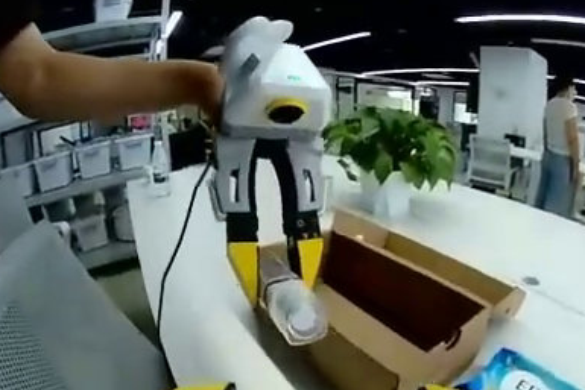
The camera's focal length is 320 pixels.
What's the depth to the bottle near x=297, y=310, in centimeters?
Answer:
18 centimeters from the camera.
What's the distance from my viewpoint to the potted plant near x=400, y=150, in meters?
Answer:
It's about 0.77 meters away.
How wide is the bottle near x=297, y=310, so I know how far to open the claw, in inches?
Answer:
1 inch wide.
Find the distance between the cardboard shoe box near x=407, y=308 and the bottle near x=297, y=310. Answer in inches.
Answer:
roughly 11 inches
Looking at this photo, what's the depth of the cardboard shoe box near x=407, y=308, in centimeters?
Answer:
The cardboard shoe box near x=407, y=308 sits about 41 centimeters away.
